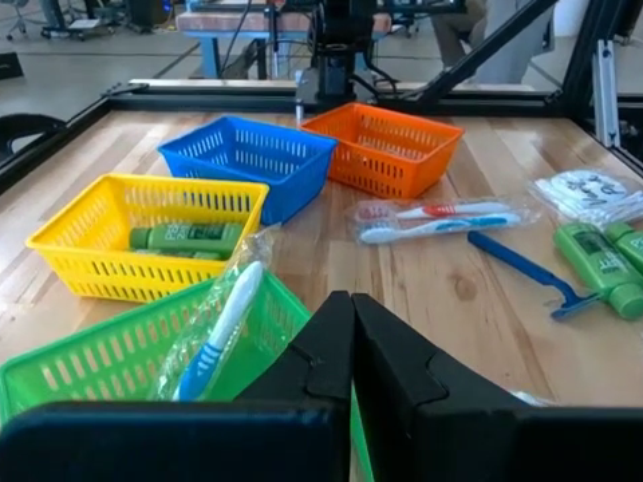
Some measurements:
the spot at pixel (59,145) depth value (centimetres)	55
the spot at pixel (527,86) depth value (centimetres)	73
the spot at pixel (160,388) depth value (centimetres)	22
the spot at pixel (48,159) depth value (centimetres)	53
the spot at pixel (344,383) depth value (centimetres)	6
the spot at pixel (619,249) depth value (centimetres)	36
